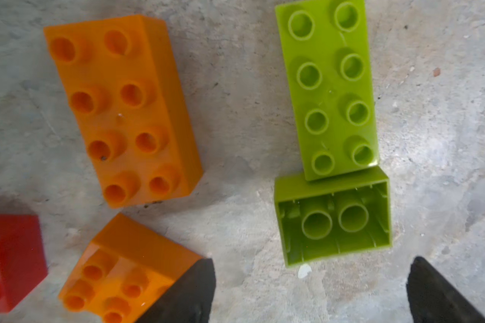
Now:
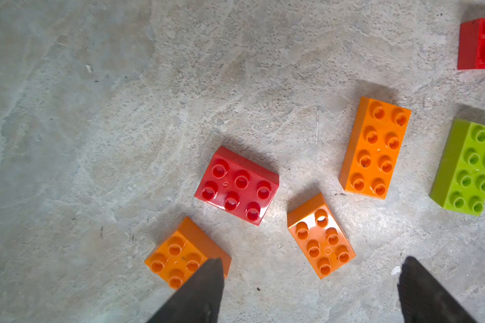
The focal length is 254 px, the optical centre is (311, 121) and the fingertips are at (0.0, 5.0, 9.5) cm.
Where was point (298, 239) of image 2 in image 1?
[79, 310]
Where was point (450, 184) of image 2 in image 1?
[297, 132]
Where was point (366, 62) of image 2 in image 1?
out of view
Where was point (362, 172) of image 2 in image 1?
[110, 171]
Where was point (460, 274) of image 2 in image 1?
[410, 239]
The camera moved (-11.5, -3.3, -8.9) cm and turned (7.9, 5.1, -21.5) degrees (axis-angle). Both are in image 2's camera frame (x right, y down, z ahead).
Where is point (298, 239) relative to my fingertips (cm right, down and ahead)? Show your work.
Match in image 1: (79, 310)
Lens distortion: small
Without the rotation = (79, 310) rotated by (-7.9, -5.1, 21.5) degrees = (-69, 265)
Disparity in x = -69 − 298 = -367 px
Pixels from centre = -69 − 311 = -380 px
Depth = (focal length × move right − pixels from centre × move ahead) / disparity = (254 × (-11.5) − (-380) × (-8.9)) / (-367) = (-2921 − 3382) / (-367) = -6303 / (-367) = 17.2 cm
Right of the camera ≈ -0.9 cm
Down from the camera ≈ 7.5 cm
From the fingertips = (right, down, depth) − fingertips = (-0.9, 7.5, 17.2) − (0.0, 5.0, 9.5) = (-0.9, 2.5, 7.7) cm
Between the fingers? no
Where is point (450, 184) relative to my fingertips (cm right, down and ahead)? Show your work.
Match in image 1: (297, 132)
Lens distortion: small
Without the rotation = (297, 132) rotated by (-7.9, -5.1, 21.5) degrees = (265, 157)
Disparity in x = 265 − 450 = -185 px
Pixels from centre = 265 − 311 = -46 px
Depth = (focal length × move right − pixels from centre × move ahead) / disparity = (254 × (-11.5) − (-46) × (-8.9)) / (-185) = (-2921 − 409.4) / (-185) = -3330.4 / (-185) = 18.0 cm
Right of the camera ≈ 9.9 cm
Down from the camera ≈ 4.1 cm
From the fingertips = (right, down, depth) − fingertips = (9.9, 4.1, 18.0) − (0.0, 5.0, 9.5) = (9.9, -0.9, 8.5) cm
Between the fingers? no
